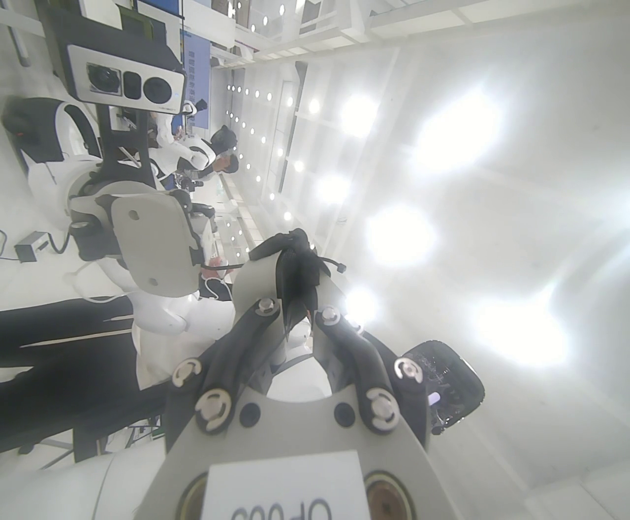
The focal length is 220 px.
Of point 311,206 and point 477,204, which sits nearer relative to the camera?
point 477,204

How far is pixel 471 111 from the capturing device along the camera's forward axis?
10.693 feet

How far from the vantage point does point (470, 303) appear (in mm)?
3641

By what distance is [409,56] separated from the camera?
3788mm

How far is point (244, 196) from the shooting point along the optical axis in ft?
23.767

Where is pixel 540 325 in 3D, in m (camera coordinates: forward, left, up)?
(3.124, -3.390, -0.952)

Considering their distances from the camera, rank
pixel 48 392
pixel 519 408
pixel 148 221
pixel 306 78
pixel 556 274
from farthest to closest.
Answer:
pixel 306 78 > pixel 519 408 > pixel 556 274 > pixel 48 392 > pixel 148 221

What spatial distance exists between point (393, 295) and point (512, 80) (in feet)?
11.697

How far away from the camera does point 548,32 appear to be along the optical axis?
2509 millimetres

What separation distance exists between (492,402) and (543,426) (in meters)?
0.579

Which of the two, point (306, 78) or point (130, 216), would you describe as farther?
point (306, 78)

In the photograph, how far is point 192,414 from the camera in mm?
64

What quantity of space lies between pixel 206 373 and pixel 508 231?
4.312 m

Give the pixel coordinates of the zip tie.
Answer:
[340, 267]

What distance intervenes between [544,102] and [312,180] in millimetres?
3893

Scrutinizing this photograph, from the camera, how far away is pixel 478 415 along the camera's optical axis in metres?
3.822

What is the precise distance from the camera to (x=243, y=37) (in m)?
5.351

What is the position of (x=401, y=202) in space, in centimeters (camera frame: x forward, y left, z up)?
(417.0, -187.4, 106.2)
